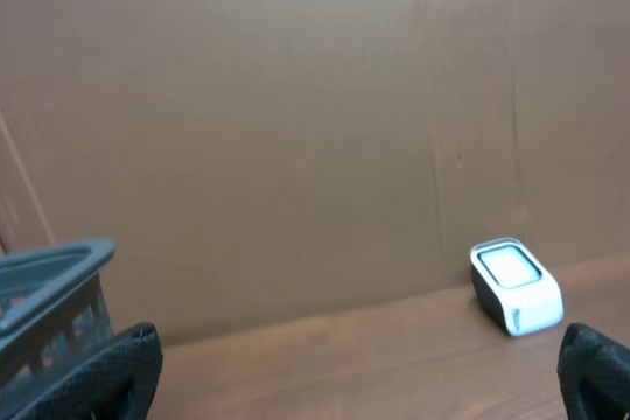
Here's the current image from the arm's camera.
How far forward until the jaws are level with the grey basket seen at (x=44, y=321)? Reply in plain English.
Approximately 11.9 centimeters.
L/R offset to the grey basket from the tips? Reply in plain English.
That's 20.5 centimeters left.
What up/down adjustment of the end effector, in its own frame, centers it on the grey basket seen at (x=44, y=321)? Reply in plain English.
Move the gripper 10.2 centimeters down.
